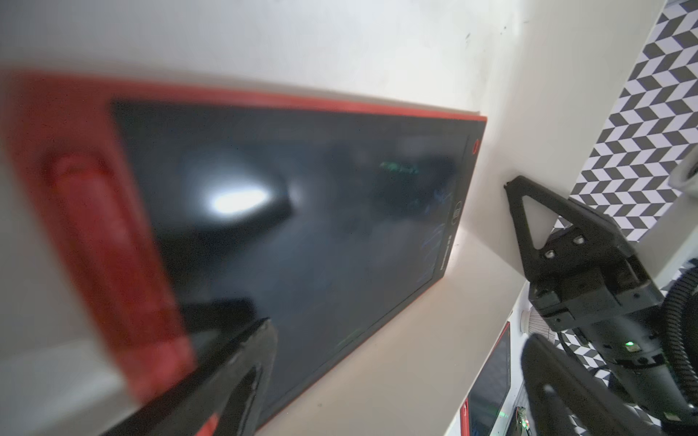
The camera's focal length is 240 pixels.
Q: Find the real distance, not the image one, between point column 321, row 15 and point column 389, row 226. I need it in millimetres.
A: 98 mm
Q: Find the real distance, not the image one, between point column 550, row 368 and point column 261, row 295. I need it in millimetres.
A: 102 mm
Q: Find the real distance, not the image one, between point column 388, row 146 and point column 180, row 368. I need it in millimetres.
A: 121 mm
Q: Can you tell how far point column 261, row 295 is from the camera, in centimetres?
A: 10.2 cm
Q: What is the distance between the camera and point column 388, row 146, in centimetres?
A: 12.1 cm
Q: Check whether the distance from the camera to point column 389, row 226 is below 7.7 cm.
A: No
